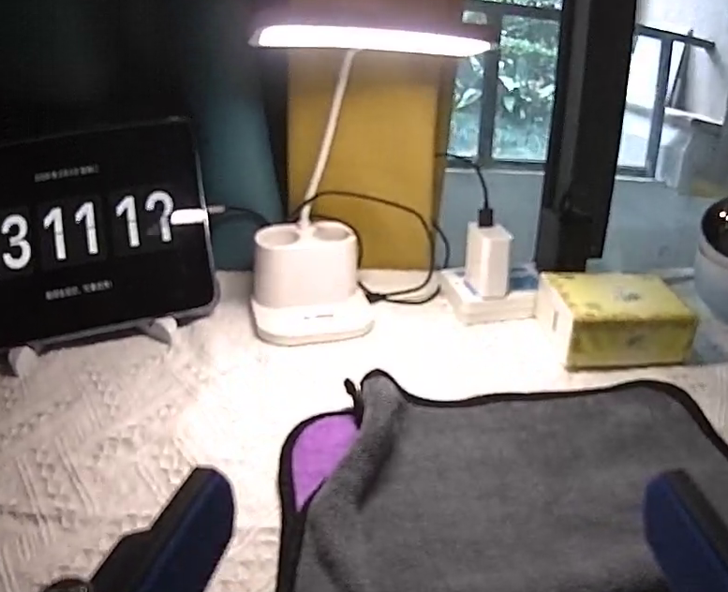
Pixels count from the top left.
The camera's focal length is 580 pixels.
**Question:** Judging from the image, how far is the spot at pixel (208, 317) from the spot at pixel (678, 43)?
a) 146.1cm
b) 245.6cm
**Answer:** b)

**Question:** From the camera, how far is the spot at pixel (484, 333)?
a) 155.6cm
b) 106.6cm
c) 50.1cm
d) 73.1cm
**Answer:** c)

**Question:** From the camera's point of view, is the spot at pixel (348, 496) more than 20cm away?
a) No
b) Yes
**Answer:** b)

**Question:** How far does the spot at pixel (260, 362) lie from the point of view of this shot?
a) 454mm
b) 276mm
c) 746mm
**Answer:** a)

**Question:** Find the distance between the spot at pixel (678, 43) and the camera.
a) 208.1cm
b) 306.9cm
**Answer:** a)

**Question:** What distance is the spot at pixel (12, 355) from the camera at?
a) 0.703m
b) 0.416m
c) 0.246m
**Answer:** b)

